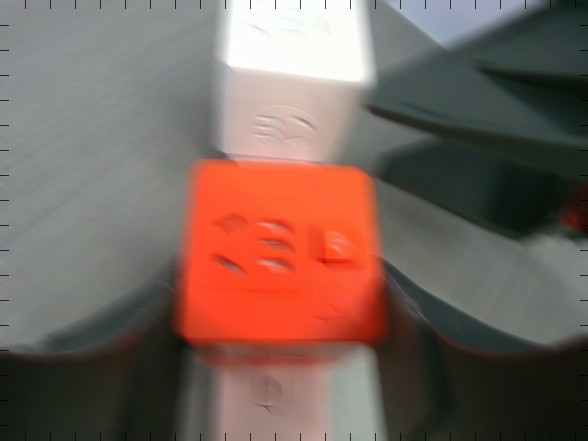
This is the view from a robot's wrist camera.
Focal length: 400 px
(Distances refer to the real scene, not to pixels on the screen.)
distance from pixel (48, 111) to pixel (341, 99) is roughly 6.5 inches
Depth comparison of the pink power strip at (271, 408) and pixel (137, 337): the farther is the pink power strip at (271, 408).
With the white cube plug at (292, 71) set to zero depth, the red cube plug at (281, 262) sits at -1.2 inches.
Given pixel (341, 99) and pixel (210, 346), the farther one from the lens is pixel (341, 99).
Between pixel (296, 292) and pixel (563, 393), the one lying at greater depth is pixel (296, 292).
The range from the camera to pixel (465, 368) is 2.5 inches.
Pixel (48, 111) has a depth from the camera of 8.5 inches.
